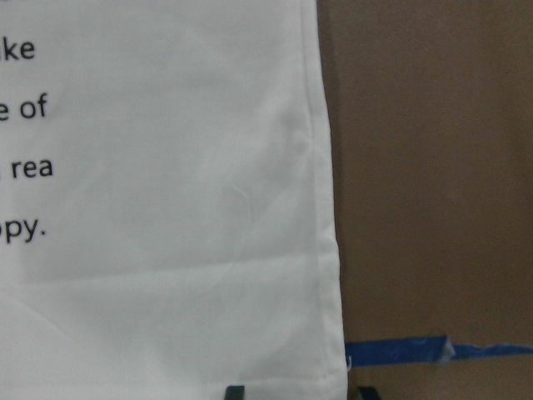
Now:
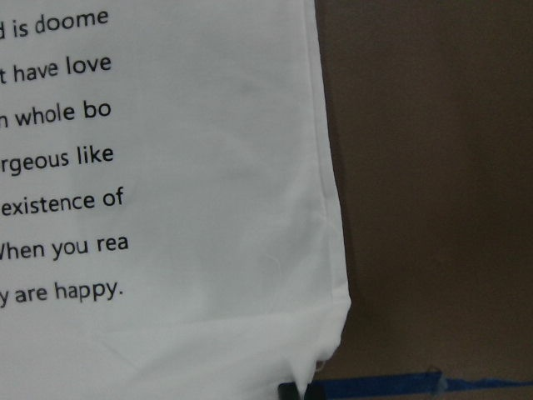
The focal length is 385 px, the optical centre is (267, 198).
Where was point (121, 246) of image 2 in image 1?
[43, 172]
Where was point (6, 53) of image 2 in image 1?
out of view
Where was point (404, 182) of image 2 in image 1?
[410, 98]
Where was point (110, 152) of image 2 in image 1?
[30, 48]
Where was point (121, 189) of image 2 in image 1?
[44, 97]
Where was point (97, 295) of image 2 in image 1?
[10, 236]
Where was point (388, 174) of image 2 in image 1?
[391, 86]
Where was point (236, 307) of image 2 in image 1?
[193, 253]
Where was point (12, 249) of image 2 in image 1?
out of view
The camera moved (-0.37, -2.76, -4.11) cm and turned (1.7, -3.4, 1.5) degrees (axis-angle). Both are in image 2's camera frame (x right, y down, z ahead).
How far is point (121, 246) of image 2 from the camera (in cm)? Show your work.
Match in image 1: (43, 172)
Lens distortion: small
Without the rotation = (43, 172) rotated by (-1.7, 3.4, -1.5) degrees = (72, 189)
Disparity in y = 189 − 246 = -57 px
Pixels from centre = 189 − 198 = -9 px
Depth = (focal length × move down − pixels from centre × move ahead) / disparity = (385 × (-2.76) − (-9) × (-4.11)) / (-57) = (-1062.6 − 36.99) / (-57) = -1099.59 / (-57) = 19.3 cm
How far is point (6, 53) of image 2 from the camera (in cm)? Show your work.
Match in image 1: out of view, so can't triangulate
Depth by eye ≈ 19.5 cm
